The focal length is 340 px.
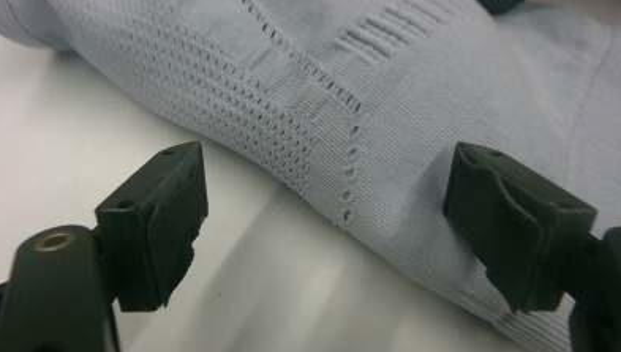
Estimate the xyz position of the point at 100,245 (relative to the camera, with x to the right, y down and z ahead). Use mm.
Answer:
(-42, 14, 67)

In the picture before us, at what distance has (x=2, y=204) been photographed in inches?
4.60

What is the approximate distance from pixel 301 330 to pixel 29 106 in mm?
144

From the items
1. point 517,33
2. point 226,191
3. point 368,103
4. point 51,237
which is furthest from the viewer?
point 517,33

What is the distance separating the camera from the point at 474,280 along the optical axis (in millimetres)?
93

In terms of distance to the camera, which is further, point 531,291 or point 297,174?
point 297,174

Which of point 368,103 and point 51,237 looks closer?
point 51,237

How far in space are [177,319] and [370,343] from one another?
5.9 cm

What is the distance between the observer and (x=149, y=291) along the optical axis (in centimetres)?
6.9

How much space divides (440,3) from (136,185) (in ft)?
0.325

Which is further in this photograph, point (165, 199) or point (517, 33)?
point (517, 33)

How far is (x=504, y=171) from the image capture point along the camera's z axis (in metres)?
0.080

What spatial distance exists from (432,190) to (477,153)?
0.051ft

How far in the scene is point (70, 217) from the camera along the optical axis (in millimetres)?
116

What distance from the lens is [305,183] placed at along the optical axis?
10.2cm

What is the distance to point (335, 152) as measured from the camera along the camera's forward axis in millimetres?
101

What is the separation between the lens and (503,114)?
100mm

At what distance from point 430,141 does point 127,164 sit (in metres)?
0.109

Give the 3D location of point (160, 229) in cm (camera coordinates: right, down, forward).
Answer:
(-3.2, 1.1, 7.2)

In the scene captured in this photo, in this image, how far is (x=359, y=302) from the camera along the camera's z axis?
10.9 cm

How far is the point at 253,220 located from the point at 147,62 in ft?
0.206

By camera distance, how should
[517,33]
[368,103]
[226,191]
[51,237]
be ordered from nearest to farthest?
1. [51,237]
2. [368,103]
3. [226,191]
4. [517,33]

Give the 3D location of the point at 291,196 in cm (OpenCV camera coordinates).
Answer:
(-0.7, 0.8, 12.7)
